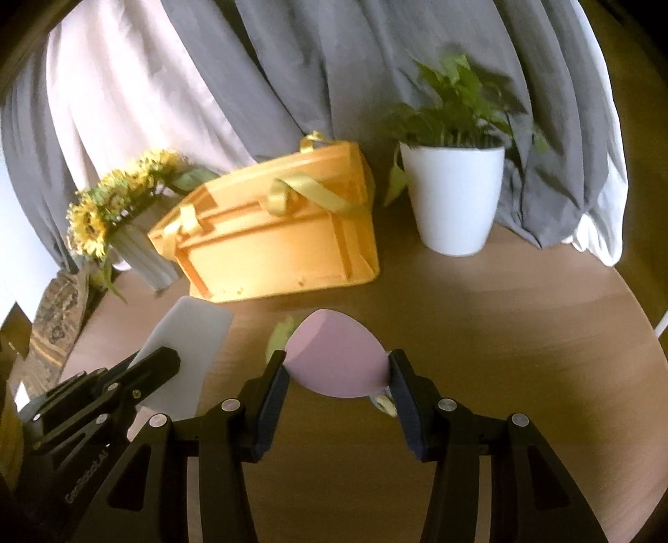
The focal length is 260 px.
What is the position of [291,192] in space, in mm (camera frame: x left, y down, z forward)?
(45, -91, 235)

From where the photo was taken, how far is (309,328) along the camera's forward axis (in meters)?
0.10

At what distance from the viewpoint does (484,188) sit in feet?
0.81

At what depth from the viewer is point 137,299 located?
444 mm

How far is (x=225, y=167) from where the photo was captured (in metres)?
0.43

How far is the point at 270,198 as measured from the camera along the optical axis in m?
0.23

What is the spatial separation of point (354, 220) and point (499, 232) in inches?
9.97

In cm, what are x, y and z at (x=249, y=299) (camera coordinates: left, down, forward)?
(12.4, 1.9, 34.9)

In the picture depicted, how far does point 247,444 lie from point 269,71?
465 millimetres

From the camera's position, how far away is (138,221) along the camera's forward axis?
1.102 ft

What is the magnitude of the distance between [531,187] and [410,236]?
224 mm

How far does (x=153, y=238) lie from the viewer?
27.4 centimetres

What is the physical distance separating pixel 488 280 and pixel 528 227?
0.14m

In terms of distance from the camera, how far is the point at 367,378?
0.10m

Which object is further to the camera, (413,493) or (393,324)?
(393,324)

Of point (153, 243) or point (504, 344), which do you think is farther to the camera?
point (153, 243)

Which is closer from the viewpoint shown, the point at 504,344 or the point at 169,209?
the point at 504,344
